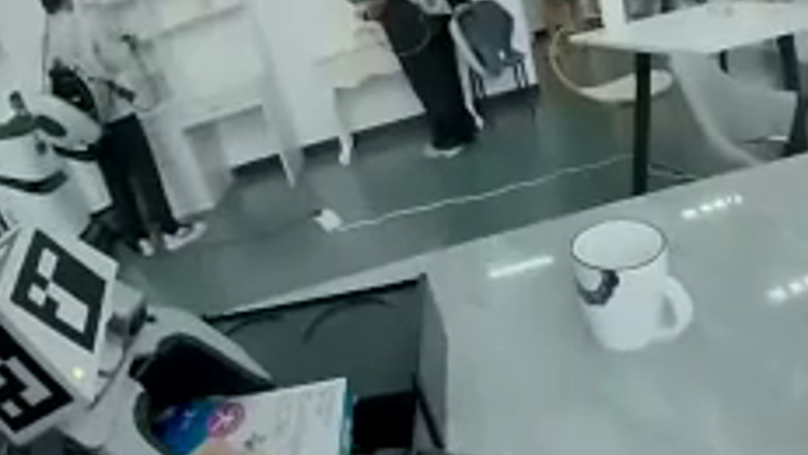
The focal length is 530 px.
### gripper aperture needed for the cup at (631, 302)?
about 6.9 cm

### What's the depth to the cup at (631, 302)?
about 39.7 cm

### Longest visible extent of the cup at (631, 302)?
about 10.8 cm

